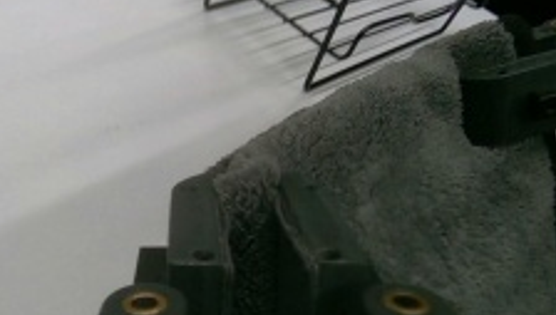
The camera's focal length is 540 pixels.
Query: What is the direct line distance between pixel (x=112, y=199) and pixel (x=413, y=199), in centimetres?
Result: About 15.4 centimetres, straight-line.
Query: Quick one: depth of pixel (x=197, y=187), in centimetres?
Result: Looks like 10.3 centimetres.
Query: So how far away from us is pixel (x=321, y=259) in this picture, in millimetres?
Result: The depth is 77 millimetres.
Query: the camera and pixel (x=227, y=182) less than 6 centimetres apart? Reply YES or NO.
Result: NO.
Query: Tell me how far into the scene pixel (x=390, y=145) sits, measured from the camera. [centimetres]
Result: Around 15.3 centimetres.
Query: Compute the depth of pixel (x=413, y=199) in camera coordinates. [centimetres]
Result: It's 16.1 centimetres away.
